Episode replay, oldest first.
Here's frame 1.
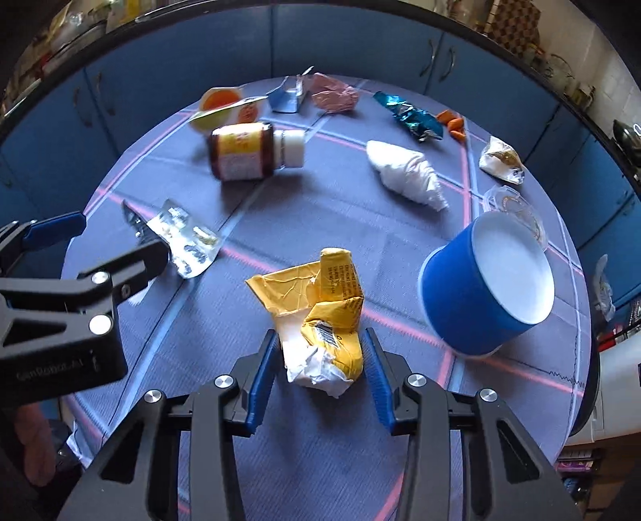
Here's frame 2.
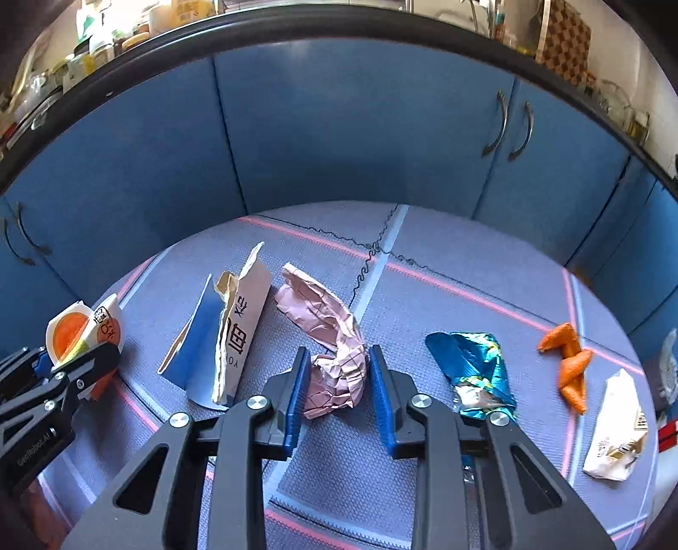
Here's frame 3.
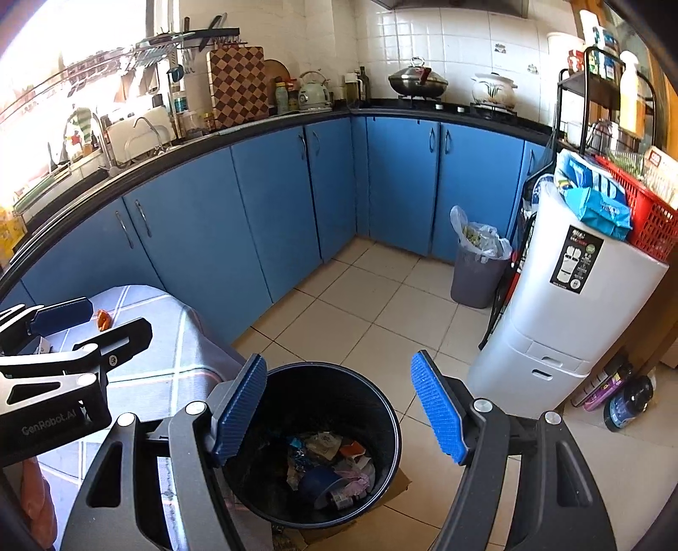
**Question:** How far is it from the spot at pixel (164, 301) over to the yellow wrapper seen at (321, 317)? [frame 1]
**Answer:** My estimate is 98mm.

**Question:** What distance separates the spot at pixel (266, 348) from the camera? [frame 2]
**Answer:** About 133mm.

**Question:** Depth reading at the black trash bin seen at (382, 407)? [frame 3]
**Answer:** 292mm or so.

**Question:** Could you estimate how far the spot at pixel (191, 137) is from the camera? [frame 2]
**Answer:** Around 193mm.

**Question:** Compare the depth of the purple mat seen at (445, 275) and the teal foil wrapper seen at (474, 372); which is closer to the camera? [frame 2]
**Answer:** Closer: the teal foil wrapper

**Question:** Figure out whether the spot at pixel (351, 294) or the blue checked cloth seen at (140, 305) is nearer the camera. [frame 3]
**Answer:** The blue checked cloth seen at (140, 305) is the nearer one.

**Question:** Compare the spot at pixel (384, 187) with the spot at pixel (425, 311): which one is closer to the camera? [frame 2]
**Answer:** The spot at pixel (425, 311) is the nearer one.

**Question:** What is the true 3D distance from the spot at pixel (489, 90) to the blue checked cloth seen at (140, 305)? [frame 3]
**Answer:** approx 1452mm

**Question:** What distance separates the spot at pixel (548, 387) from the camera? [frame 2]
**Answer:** Looks like 112mm.

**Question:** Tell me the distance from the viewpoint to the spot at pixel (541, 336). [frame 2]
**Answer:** The spot at pixel (541, 336) sits about 132mm away.

